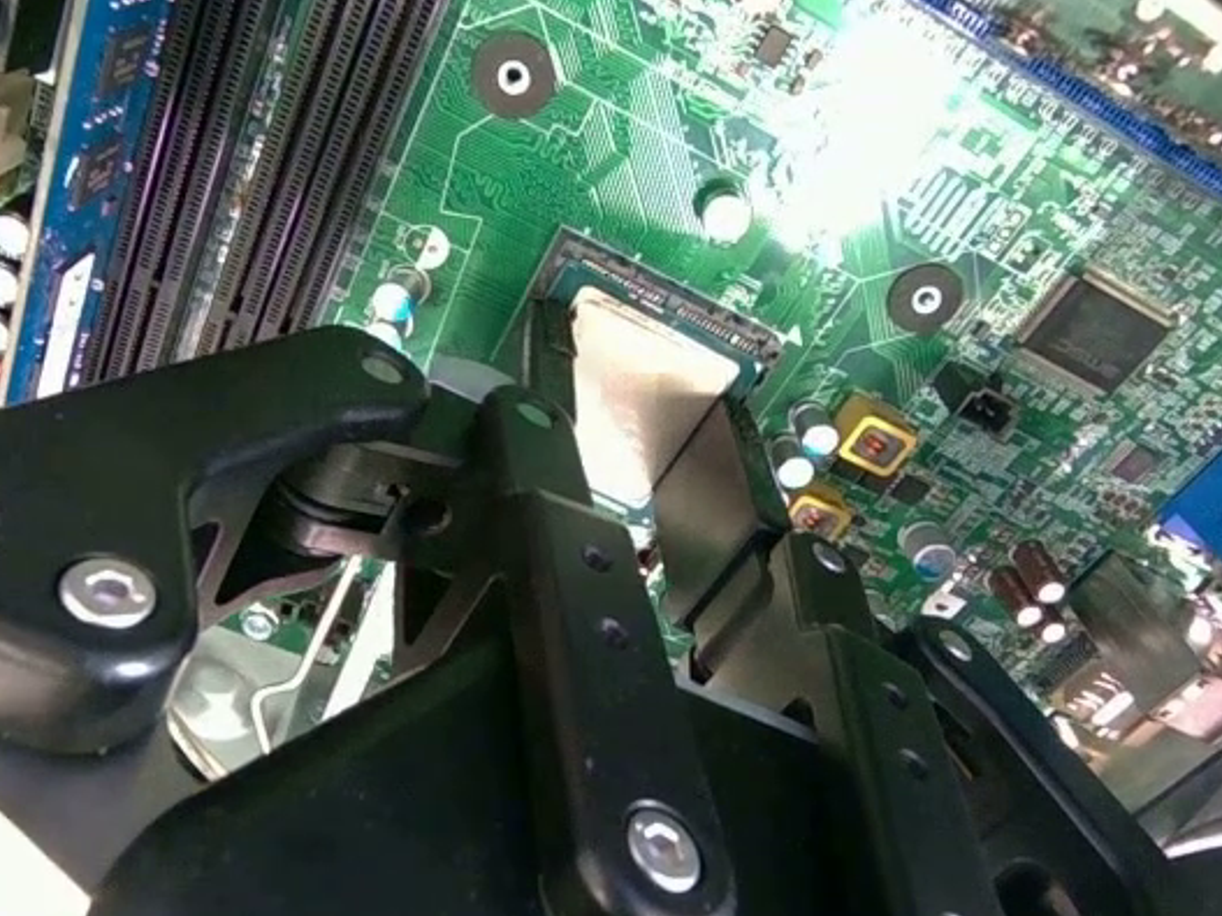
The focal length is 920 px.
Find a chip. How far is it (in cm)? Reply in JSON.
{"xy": [1090, 332], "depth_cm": 15.3}
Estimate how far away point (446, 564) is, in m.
0.105
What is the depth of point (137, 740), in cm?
6.7
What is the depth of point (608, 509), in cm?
16.6
